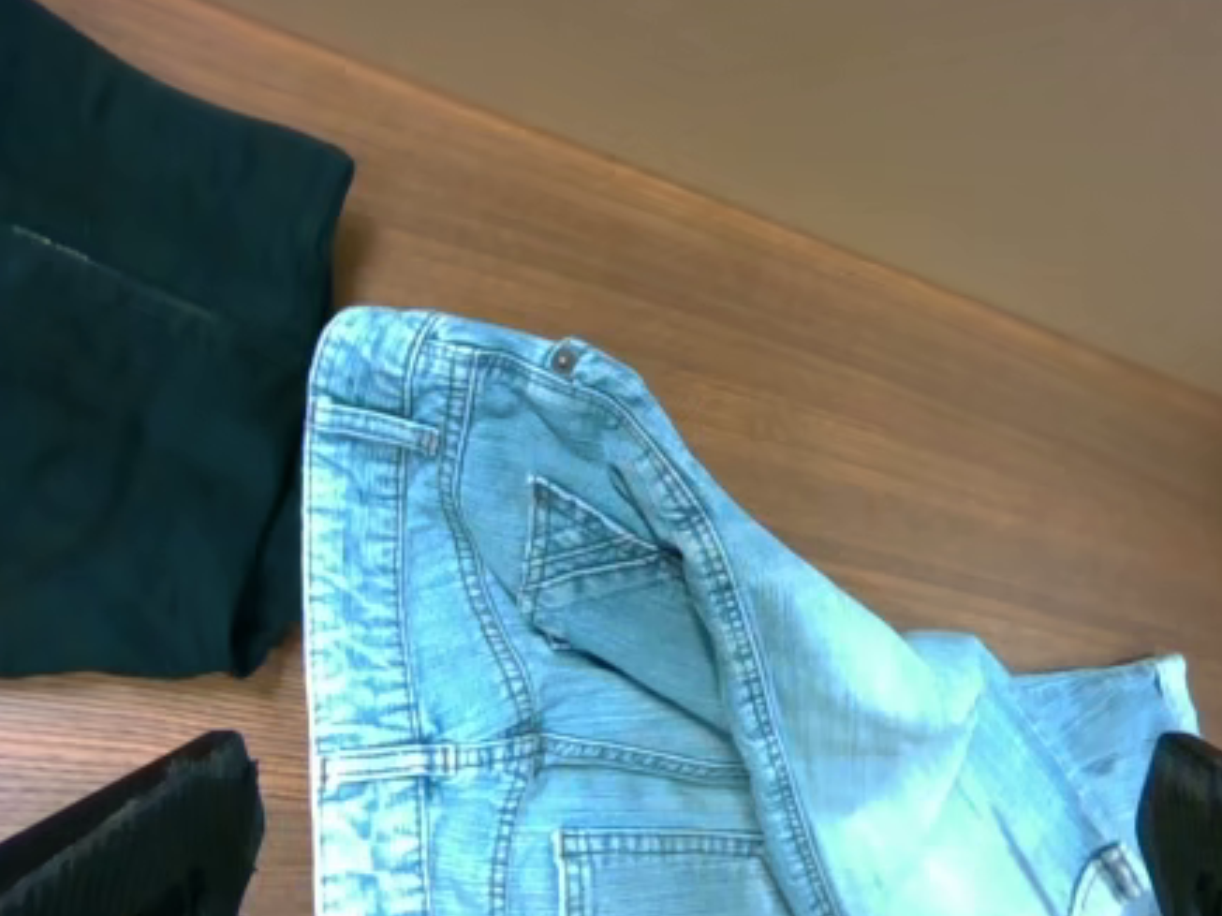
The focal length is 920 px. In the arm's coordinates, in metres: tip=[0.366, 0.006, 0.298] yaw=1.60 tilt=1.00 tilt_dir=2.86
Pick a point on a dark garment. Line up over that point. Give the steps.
Dark garment: pixel (71, 226)
Spot straight below the gripper: (345, 876)
Error right in the image ≈ -0.148 m
Error up in the image ≈ 0.227 m
Image right, in the arm's axes = (cos(yaw), sin(yaw)) = (cos(1.60), sin(1.60)) = (-0.029, 1.000)
Image up, in the arm's axes = (-sin(yaw), cos(yaw)) = (-1.000, -0.029)
Move = error right * image right + error up * image up = -0.148 * (-0.029, 1.000) + 0.227 * (-1.000, -0.029) = (-0.223, -0.155) m
New position = tip + move = (0.366, 0.006) + (-0.223, -0.155) = (0.143, -0.149) m
Distance to move = sqrt((-0.223)^2 + (-0.155)^2) = 0.272 m
Lined up already (within 0.02 m)? 0.272 >= 0.02, so no
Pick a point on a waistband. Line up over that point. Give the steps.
Waistband: pixel (189, 195)
Spot straight below the gripper: (345, 876)
Error right in the image ≈ -0.114 m
Error up in the image ≈ 0.257 m
Image right, in the arm's axes = (cos(yaw), sin(yaw)) = (cos(1.60), sin(1.60)) = (-0.029, 1.000)
Image up, in the arm's axes = (-sin(yaw), cos(yaw)) = (-1.000, -0.029)
Move = error right * image right + error up * image up = -0.114 * (-0.029, 1.000) + 0.257 * (-1.000, -0.029) = (-0.254, -0.121) m
New position = tip + move = (0.366, 0.006) + (-0.254, -0.121) = (0.112, -0.115) m
Distance to move = sqrt((-0.254)^2 + (-0.121)^2) = 0.281 m
Lined up already (within 0.02 m)? 0.281 >= 0.02, so no
